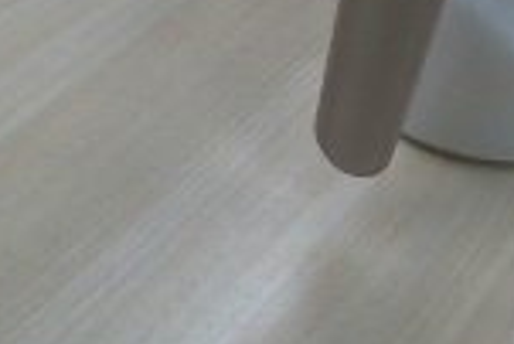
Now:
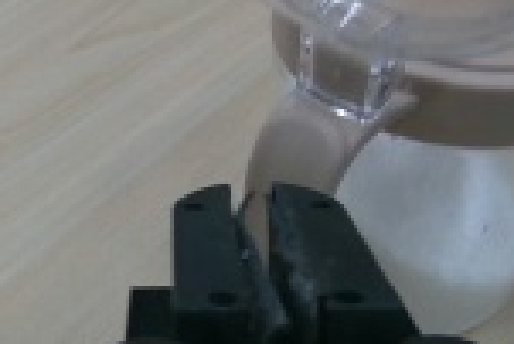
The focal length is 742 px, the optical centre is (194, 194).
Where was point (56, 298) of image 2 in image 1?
[108, 116]
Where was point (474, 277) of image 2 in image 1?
out of view
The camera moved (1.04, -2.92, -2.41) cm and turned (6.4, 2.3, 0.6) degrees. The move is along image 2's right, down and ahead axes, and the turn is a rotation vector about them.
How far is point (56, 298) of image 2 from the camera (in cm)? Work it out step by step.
Same point in image 1: (108, 116)
Lens distortion: small
Corrected for the turn = (108, 116) rotated by (-6.4, -2.3, -0.6) degrees = (78, 200)
Disparity in y = 200 - 298 = -98 px
Pixels from centre = 200 - 194 = 6 px
Depth = (focal length * move down - pixels from centre * move ahead) / disparity = (742 * (-2.92) - 6 * (-2.41)) / (-98) = (-2166.64 - (-14.46)) / (-98) = -2152.18 / (-98) = 22.0 cm
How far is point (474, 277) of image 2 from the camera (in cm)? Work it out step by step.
Same point in image 1: out of view, so can't triangulate
Depth: about 19.9 cm
